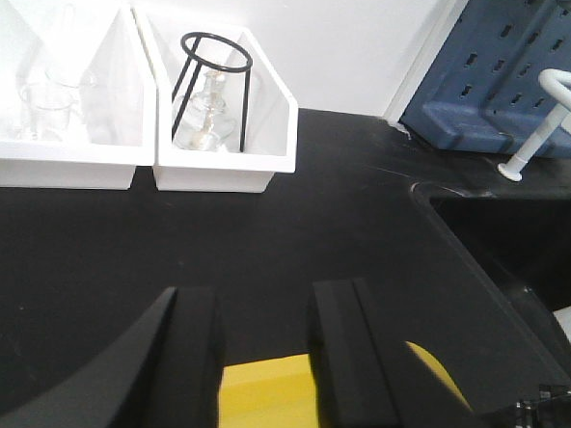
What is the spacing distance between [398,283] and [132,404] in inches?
19.39

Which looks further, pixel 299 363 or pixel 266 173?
pixel 266 173

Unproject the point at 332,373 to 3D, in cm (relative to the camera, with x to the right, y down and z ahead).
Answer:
(0.8, 2.8, 8.5)

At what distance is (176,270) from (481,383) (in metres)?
0.312

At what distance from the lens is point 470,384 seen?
472mm

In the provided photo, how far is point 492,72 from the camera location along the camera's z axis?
2.758ft

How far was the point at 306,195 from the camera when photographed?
60.1cm

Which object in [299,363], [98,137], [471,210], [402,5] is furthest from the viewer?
[471,210]

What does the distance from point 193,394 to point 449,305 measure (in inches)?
20.07

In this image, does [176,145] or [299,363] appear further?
[176,145]

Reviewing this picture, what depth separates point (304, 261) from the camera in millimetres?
512

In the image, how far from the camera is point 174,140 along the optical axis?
1.791 ft

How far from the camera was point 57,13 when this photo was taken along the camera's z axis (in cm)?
52.6

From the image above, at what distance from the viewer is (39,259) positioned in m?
0.398

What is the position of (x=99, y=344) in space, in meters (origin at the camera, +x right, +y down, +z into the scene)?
(-0.142, 0.100, 0.365)

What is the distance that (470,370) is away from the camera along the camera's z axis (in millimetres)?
485

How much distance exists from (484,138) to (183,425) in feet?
2.773

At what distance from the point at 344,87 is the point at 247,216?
0.355 m

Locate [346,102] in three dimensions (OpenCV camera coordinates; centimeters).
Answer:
(10.4, -18.9, 80.4)

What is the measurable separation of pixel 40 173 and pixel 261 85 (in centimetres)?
26.6

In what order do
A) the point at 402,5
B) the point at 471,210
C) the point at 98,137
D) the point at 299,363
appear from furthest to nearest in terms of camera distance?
the point at 471,210 > the point at 402,5 > the point at 98,137 > the point at 299,363

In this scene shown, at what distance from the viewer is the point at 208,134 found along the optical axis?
1.858 ft

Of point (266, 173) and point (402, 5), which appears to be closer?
point (266, 173)
